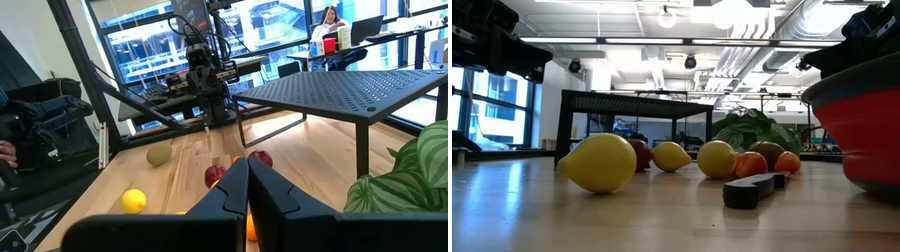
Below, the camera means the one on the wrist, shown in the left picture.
How far across, left or right, is the plant located at (410, 178) from the jaws? right 15.0 centimeters
To point directly at the plant located at (410, 178), which way does the arm need to shift in the wrist camera view, upward or downward? down
if the hand moves 5 centimeters straight ahead, does it still fall short of the plant located at (410, 178)
Reply YES or NO. YES
